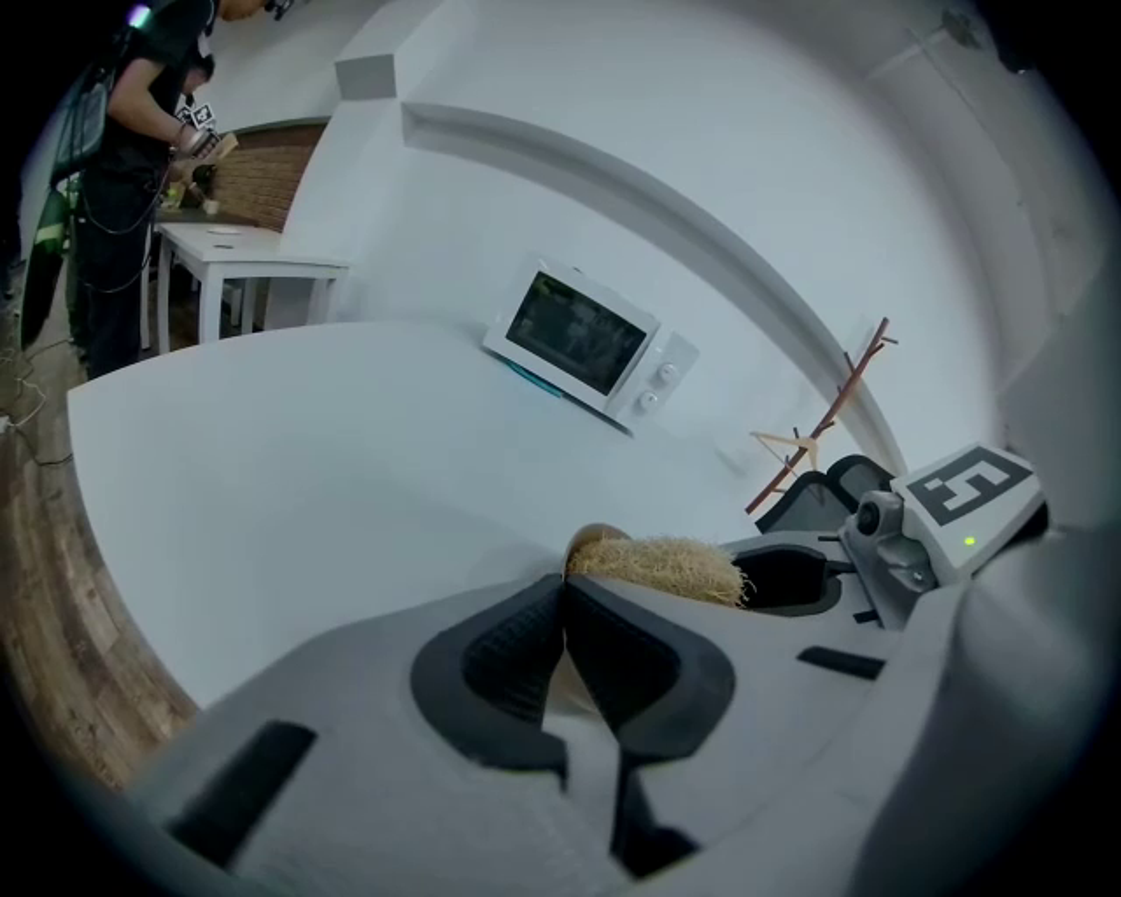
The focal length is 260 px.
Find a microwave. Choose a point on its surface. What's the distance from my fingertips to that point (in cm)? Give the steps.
Where the fingertips would meet: at (578, 568), depth ≈ 11.0 cm
Microwave: at (570, 331), depth ≈ 53.3 cm
Forward = object depth − fingertip depth = 53.3 − 11.0 = 42.3 cm
Right of the fingertips ≈ 1.2 cm
Down from the fingertips ≈ -29.8 cm
Total distance = √(forward² + right² + down²) = √(42.3² + 1.2² + (-29.8)²) = 51.8 cm
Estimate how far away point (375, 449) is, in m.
0.195
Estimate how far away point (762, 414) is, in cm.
99.0
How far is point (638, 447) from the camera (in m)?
0.583
